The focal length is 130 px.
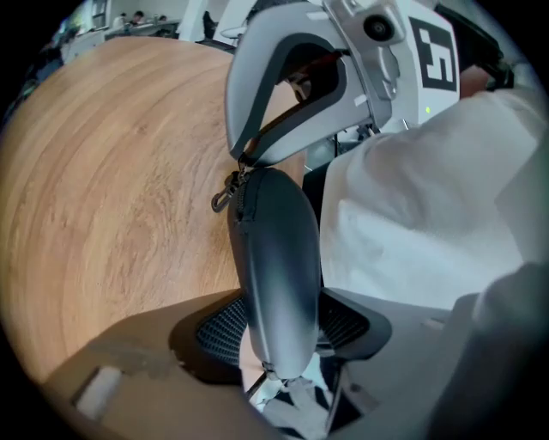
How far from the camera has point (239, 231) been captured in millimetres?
72

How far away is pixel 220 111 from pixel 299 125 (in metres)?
0.197

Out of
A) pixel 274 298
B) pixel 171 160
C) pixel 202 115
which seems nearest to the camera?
pixel 274 298

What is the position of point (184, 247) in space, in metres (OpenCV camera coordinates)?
(-0.098, 0.025, 0.118)

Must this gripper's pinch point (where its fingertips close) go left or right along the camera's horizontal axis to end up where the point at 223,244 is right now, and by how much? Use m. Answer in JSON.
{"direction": "left", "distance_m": 0.071}

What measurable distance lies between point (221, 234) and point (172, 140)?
144mm

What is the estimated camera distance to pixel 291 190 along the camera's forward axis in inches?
3.21

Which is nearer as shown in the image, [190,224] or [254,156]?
[254,156]

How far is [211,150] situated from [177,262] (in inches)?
5.79

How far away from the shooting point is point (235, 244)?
76 millimetres

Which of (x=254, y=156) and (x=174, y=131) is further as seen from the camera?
(x=174, y=131)

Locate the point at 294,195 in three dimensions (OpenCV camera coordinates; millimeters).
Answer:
(10, -18, 81)

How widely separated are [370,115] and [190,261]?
0.219 metres

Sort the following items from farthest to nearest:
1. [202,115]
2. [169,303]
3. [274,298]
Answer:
[202,115] > [169,303] > [274,298]

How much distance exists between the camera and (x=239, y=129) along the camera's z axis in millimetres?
66

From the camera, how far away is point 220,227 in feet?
0.468

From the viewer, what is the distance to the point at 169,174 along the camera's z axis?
12.0cm

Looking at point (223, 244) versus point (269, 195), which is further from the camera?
point (223, 244)

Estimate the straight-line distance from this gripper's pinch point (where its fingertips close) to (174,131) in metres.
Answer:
0.235

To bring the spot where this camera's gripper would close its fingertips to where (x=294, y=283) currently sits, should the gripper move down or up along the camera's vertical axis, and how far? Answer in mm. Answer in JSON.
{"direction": "up", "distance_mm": 18}

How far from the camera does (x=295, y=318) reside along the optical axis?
69 mm

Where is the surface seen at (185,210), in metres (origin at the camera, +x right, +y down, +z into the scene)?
(-0.102, -0.013, 0.125)

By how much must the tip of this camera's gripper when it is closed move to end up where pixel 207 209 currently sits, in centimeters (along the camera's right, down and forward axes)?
(-9.0, -6.9, 2.9)

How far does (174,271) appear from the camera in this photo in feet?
0.354

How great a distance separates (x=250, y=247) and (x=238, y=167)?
0.469 ft

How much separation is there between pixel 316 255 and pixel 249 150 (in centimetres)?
8.3

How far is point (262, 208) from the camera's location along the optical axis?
0.073 meters
